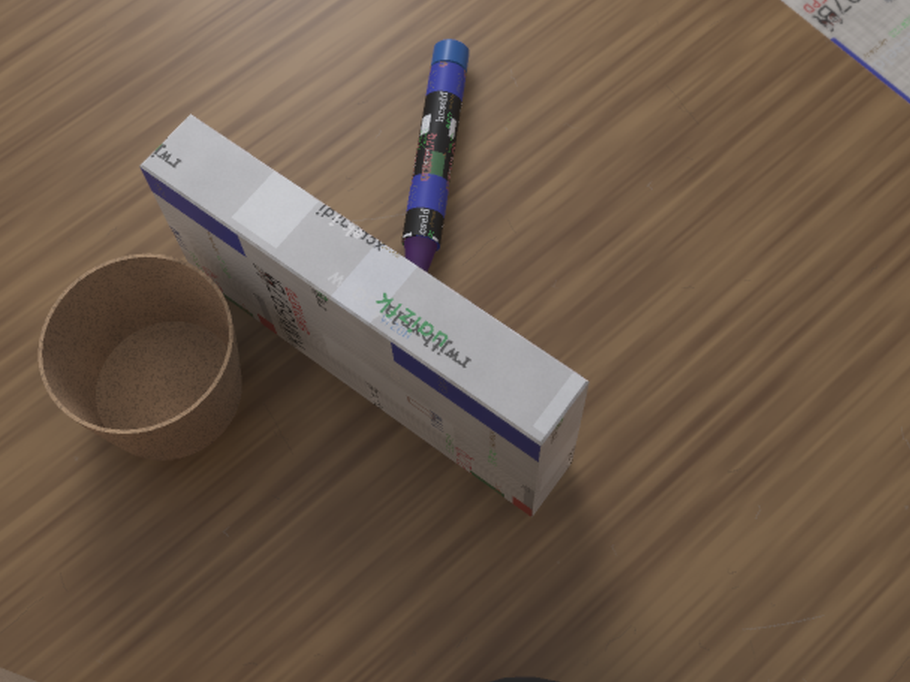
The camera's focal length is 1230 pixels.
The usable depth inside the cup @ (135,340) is 4.4 cm.
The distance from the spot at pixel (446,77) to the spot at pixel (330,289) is 14.7 cm.
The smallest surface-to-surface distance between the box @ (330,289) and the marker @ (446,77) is 1.0 cm.
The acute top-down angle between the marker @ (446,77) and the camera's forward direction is 11°.
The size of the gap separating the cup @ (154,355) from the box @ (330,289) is 0.8 cm.
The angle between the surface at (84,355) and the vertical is 7°.
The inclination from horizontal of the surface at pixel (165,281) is 84°.
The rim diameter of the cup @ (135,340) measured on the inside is 6.3 cm.
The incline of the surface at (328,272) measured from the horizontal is 0°.
